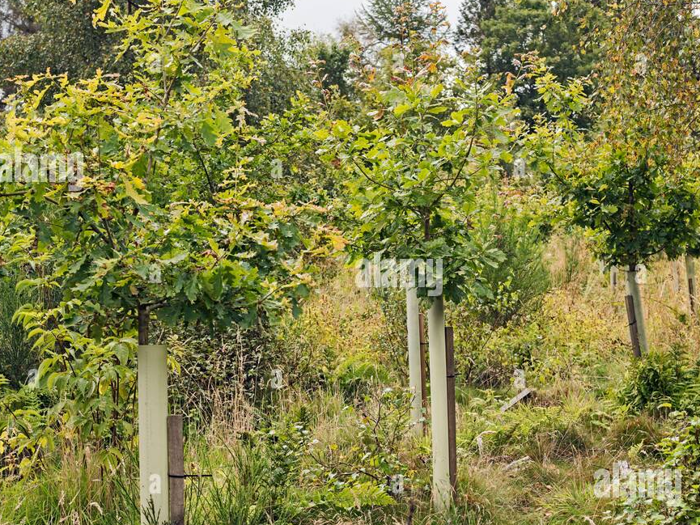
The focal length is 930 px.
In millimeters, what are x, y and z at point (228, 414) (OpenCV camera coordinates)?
(-968, 1217, 7429)

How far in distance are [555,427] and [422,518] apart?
214 centimetres

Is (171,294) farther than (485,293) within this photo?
No

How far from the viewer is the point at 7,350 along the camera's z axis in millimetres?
8956

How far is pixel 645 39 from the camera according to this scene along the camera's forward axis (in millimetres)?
7733

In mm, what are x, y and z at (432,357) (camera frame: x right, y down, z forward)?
(519, 596, 5805)

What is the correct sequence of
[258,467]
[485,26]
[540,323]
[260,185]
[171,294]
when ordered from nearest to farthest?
[171,294], [258,467], [260,185], [540,323], [485,26]

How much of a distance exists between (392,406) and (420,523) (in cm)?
135

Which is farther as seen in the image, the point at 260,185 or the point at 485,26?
the point at 485,26

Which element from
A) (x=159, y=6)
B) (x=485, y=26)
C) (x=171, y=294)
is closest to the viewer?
(x=171, y=294)

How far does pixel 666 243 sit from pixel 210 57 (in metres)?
4.75

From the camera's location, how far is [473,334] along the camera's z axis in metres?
9.72

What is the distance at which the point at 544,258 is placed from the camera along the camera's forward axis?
46.9 ft

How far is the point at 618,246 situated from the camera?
27.6ft

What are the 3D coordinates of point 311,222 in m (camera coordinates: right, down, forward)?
(-0.28, -0.30, 6.94)

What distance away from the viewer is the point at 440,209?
5.64 m

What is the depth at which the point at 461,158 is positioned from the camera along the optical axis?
5454 millimetres

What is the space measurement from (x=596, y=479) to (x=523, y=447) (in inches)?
42.4

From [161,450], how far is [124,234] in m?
0.95

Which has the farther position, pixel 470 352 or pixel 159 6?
pixel 470 352

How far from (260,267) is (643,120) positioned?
15.8ft

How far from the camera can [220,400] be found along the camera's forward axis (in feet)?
24.9

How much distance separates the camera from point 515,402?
8.16m
